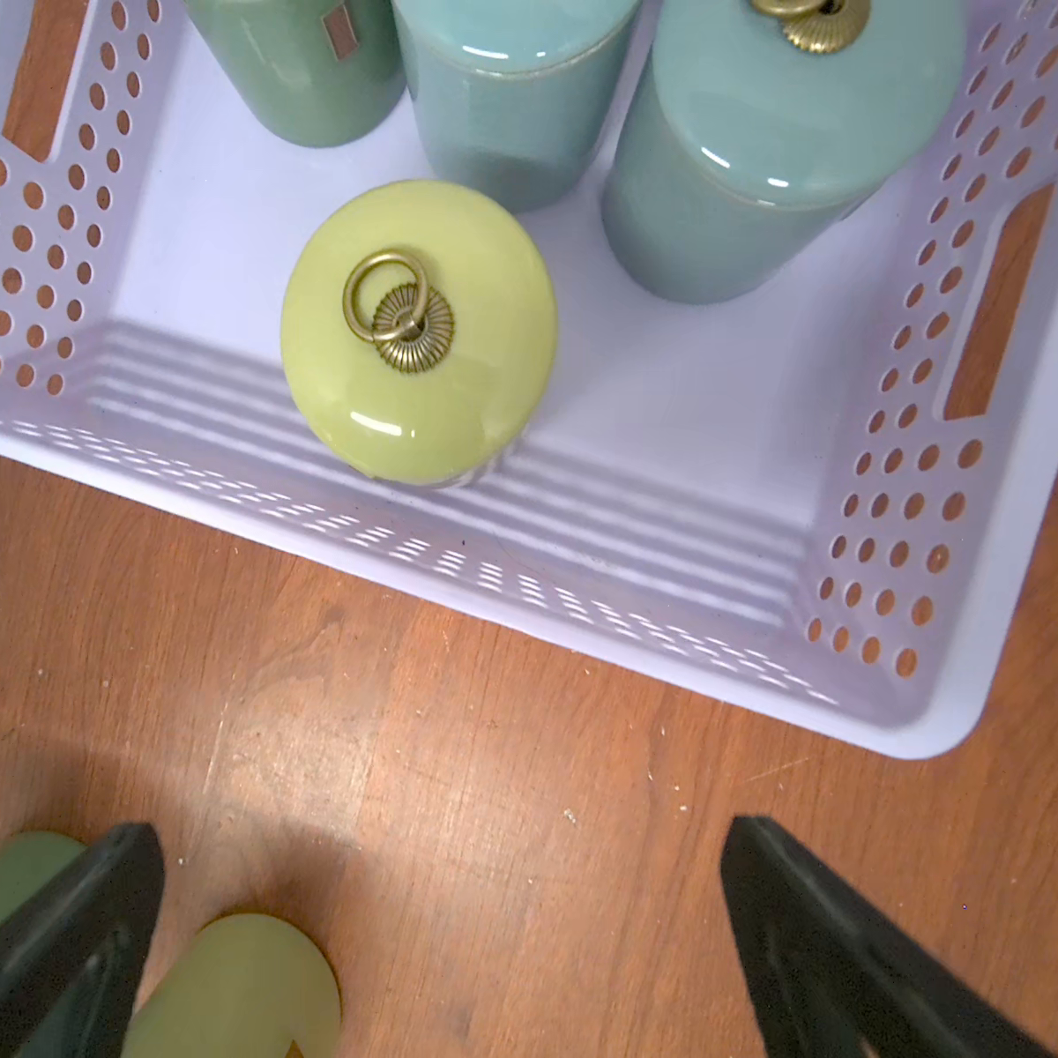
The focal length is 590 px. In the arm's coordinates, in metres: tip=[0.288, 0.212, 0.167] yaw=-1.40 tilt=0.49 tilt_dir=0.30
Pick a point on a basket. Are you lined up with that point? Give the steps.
Basket: at (747, 523)
Where the gripper would land: (473, 656)
Offset right in the picture ≈ 0.110 m
Offset up in the picture ≈ 0.053 m
Picture right, in the arm's axes = (cos(yaw), sin(yaw)) = (cos(-1.40), sin(-1.40)) = (0.170, -0.985)
Picture up, in the arm's axes = (-sin(yaw), cos(yaw)) = (0.985, 0.170)
Move = offset right × picture right + offset up × picture up = 0.110 × (0.170, -0.985) + 0.053 × (0.985, 0.170) = (0.071, -0.099) m
New position = tip + move = (0.288, 0.212) + (0.071, -0.099) = (0.359, 0.113) m
Distance to move = √(0.071² + (-0.099)²) = 0.122 m
Lined up (within 0.02 m)? 0.122 ≥ 0.02, so no
